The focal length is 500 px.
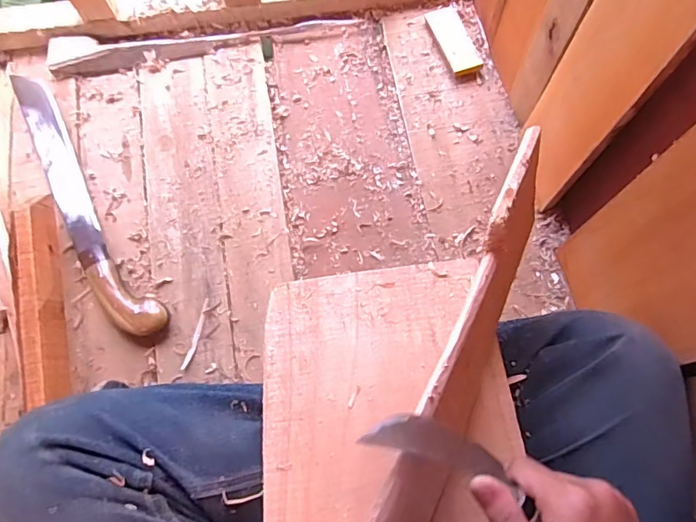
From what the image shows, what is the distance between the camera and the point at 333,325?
17.67 inches

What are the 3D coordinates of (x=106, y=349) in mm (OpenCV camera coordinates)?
(-287, 104, 635)

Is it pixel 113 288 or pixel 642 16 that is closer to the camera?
pixel 642 16

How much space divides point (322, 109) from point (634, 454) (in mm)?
561

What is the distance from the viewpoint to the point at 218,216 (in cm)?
67.9

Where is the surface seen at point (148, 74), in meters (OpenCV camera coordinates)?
(-0.287, -0.271, 0.744)

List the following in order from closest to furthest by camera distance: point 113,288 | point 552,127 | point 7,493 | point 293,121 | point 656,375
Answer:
1. point 7,493
2. point 656,375
3. point 552,127
4. point 113,288
5. point 293,121

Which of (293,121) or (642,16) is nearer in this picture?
(642,16)

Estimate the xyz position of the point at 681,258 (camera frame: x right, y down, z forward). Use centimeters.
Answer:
(27.3, -0.2, 38.8)

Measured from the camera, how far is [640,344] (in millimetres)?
397

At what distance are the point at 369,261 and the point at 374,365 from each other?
0.767 feet

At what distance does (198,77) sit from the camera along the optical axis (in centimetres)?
73.7

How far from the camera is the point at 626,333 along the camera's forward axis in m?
0.402

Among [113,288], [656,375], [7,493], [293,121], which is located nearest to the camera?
[7,493]

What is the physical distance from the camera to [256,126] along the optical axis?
0.712 meters

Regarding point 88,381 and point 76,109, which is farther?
point 76,109

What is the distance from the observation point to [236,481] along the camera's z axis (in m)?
0.399

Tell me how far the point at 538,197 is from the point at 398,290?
293mm

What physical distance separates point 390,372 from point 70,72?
2.117ft

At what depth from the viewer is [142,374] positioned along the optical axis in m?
0.621

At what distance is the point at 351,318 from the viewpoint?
1.479 feet

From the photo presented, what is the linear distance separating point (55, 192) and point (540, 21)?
2.115 ft

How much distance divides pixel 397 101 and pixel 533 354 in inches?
17.12
